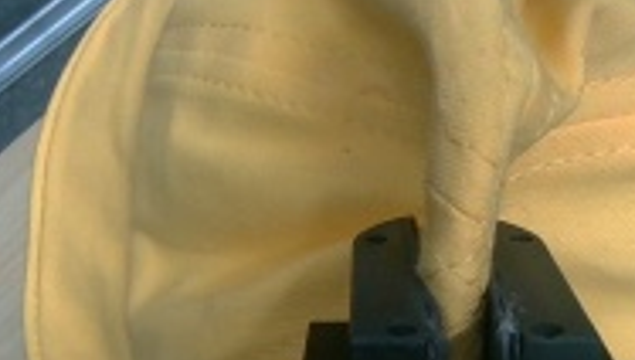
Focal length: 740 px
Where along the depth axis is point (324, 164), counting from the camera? 0.144 m
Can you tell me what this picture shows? A black two-jaw gripper is pinching a fold of yellow stitched fabric.
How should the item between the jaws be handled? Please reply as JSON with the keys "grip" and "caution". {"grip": "gentle but firm, holding the gathered fold", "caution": "lift slowly so it does not slip out or snag"}
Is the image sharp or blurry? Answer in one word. Blurry
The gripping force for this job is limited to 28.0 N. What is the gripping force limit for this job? 28.0 N
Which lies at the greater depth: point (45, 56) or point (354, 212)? point (45, 56)
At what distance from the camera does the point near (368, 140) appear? 0.139 m
